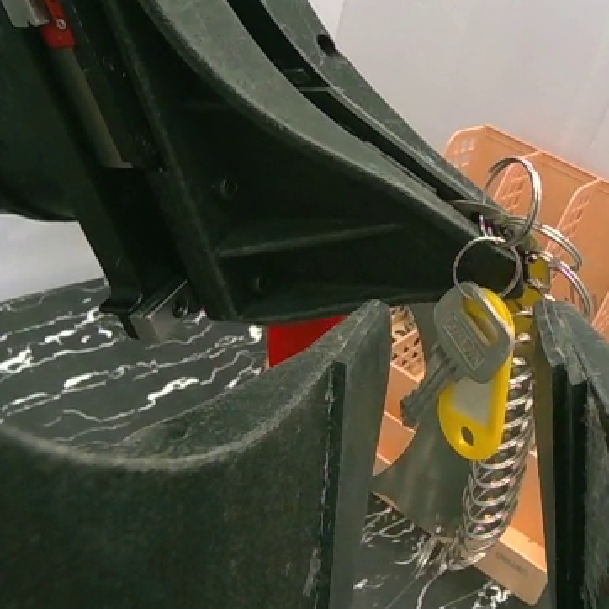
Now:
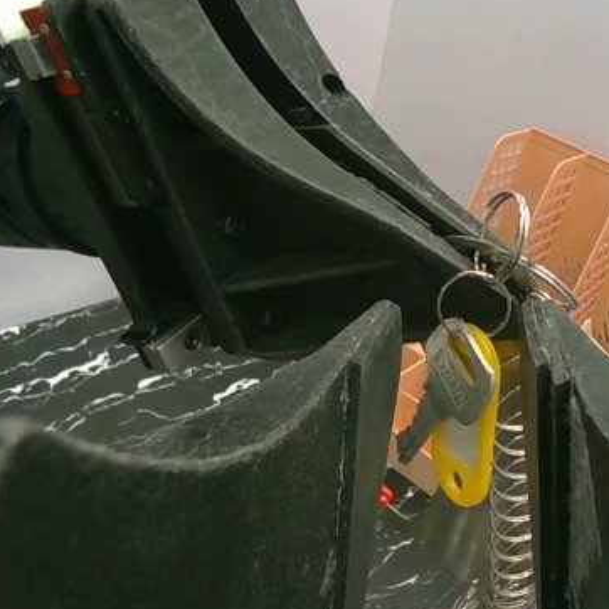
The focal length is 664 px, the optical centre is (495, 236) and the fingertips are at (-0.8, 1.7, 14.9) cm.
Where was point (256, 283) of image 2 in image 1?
[253, 247]
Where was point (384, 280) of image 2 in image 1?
[387, 244]
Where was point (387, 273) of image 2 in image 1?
[391, 237]
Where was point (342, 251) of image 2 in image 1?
[343, 216]
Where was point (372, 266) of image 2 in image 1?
[376, 230]
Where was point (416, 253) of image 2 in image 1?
[425, 217]
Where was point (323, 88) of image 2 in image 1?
[319, 49]
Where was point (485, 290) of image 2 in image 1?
[496, 255]
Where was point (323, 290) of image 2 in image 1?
[320, 255]
